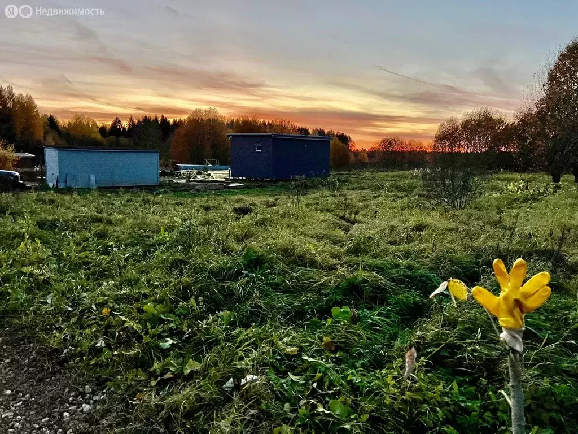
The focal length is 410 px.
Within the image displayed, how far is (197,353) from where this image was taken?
3.11m

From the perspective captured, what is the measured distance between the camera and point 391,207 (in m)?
9.46

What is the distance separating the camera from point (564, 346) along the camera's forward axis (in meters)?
3.08

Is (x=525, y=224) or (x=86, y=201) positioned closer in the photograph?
(x=525, y=224)

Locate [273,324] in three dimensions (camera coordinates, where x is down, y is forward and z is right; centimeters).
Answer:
(87, 337, -13)

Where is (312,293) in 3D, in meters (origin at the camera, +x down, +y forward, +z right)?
(0.74, 4.03, 0.23)

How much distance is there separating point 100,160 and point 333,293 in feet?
51.9

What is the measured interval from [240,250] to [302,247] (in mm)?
778

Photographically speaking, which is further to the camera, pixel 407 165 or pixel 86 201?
pixel 407 165

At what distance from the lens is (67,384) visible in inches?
116

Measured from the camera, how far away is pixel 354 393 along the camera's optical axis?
2.54 metres

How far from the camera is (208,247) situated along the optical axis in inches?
208

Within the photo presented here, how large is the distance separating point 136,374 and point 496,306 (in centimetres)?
262

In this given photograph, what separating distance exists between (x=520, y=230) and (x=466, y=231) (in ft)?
2.88

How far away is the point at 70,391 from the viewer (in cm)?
287

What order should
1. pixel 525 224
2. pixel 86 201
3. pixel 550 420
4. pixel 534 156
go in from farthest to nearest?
pixel 534 156 > pixel 86 201 > pixel 525 224 > pixel 550 420

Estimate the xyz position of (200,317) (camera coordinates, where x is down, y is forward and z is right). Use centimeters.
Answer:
(88, 362, -78)

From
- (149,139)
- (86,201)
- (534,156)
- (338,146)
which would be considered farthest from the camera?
(149,139)

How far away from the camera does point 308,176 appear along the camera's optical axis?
22828mm

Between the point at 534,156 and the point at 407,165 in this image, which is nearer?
the point at 534,156

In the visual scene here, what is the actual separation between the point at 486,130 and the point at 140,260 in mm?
35486

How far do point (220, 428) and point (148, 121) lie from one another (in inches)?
2212

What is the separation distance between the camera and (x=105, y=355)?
3.16m
